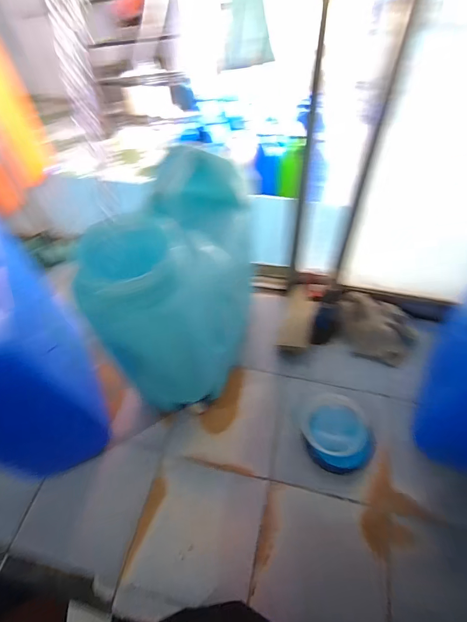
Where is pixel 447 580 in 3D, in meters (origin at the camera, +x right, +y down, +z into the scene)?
(0.327, 0.411, 0.534)

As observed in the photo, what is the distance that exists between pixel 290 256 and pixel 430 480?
19.82 inches

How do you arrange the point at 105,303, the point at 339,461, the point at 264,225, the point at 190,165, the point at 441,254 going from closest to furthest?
the point at 105,303, the point at 190,165, the point at 339,461, the point at 264,225, the point at 441,254

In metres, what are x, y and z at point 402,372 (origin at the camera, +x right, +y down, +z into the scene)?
(0.357, 0.130, 0.739)

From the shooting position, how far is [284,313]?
0.87 m

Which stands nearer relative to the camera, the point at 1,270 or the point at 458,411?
the point at 1,270

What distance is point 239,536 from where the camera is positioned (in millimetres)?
595

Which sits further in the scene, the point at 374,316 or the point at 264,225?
the point at 374,316

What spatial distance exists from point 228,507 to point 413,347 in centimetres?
49.7

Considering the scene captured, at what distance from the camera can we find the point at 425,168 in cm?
107.2

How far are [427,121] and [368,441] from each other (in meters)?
0.90

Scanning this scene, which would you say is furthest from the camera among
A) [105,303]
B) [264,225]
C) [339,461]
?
[264,225]

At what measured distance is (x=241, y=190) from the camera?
0.55m

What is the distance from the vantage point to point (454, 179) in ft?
3.30

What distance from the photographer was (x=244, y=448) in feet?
2.19

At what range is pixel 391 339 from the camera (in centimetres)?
75.7

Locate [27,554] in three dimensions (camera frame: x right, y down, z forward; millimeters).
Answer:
(-356, 421, 604)

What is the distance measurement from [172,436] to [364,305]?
490mm

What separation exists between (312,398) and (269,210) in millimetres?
382

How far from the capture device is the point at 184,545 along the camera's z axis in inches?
23.32

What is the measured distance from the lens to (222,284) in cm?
50.6

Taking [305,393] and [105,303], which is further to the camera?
[305,393]

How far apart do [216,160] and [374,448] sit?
569 mm
